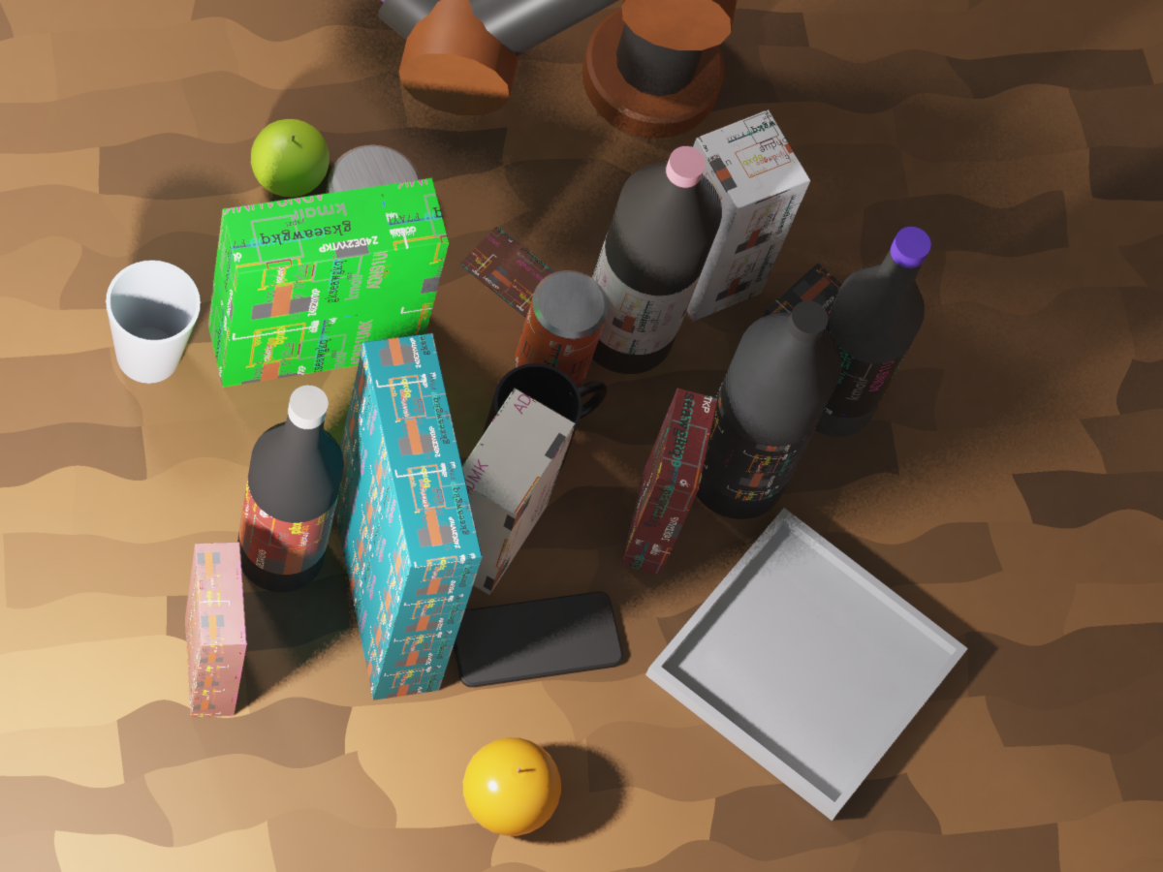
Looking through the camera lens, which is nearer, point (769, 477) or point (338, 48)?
point (769, 477)

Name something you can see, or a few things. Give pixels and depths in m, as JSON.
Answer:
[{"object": "card", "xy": [507, 268], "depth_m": 3.178}, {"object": "bottle", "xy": [874, 331], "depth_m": 2.983}]

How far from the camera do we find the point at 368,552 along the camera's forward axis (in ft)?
9.54

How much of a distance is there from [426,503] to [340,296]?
0.988 feet

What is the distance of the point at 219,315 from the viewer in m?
3.03

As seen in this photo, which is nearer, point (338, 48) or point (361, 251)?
point (361, 251)

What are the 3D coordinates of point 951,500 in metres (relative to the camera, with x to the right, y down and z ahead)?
(0.331, 0.058, 3.149)

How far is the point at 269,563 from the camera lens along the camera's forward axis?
9.717 feet

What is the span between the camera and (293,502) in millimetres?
2845

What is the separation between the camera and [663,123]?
127.24 inches

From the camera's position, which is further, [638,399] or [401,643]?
[638,399]

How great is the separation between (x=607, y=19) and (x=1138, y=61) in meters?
0.52

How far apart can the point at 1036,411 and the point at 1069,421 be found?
3.2 centimetres

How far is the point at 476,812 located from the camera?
2.91 meters

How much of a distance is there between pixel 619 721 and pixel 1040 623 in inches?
15.50

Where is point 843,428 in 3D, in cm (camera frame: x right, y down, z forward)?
(23.4, -0.6, 314.4)

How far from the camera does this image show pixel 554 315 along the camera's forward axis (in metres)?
3.03

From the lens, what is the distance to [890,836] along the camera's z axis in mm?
3005
